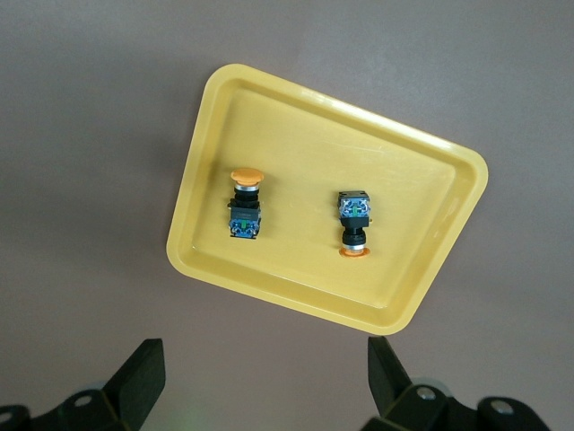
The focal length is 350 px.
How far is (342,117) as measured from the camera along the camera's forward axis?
38.3cm

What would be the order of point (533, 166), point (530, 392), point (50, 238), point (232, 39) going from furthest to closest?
point (530, 392) → point (50, 238) → point (533, 166) → point (232, 39)

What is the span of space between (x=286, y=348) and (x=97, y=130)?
0.386 m

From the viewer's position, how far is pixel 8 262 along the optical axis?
1.567 ft

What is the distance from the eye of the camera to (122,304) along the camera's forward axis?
49.5 cm

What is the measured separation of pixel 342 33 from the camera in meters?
0.369

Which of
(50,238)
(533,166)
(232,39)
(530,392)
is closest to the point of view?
(232,39)

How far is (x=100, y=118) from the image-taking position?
0.407m

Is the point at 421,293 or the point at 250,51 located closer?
the point at 250,51

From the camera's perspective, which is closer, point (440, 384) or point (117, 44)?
point (117, 44)

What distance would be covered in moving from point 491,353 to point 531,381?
3.35 inches

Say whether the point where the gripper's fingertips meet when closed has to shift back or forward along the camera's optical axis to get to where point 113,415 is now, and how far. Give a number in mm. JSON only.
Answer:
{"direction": "back", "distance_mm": 68}

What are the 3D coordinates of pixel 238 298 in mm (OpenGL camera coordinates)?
(-71, -114, -485)

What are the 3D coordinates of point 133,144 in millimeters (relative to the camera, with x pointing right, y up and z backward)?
(-188, 88, -416)

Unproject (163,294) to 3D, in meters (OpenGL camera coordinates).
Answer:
(-0.176, -0.109, -0.487)

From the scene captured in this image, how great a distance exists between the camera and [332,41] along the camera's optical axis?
37.2 centimetres

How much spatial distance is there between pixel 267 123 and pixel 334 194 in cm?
11.8

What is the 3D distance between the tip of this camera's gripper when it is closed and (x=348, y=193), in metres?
0.281

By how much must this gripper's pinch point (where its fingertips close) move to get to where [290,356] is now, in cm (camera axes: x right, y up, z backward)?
(1.2, -14.7, -35.2)

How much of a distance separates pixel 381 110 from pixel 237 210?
203 millimetres

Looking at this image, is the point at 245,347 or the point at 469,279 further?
the point at 245,347

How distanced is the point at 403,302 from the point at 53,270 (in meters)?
0.484

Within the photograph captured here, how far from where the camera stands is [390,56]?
1.229 feet

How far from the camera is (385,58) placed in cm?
37.6

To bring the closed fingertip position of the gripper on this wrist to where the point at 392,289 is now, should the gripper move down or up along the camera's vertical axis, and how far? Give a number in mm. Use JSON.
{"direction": "down", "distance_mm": 39}

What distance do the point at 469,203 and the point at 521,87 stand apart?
0.451 ft

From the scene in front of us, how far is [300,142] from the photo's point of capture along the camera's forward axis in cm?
40.9
